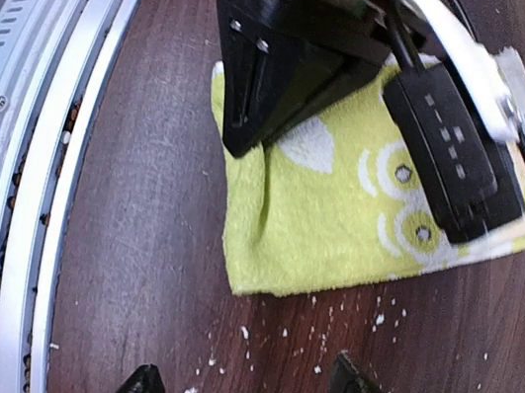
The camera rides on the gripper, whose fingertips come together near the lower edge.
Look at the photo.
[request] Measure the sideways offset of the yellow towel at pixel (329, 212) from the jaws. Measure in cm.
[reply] right: 4.2 centimetres
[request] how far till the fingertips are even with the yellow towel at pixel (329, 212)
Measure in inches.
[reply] 3.4 inches
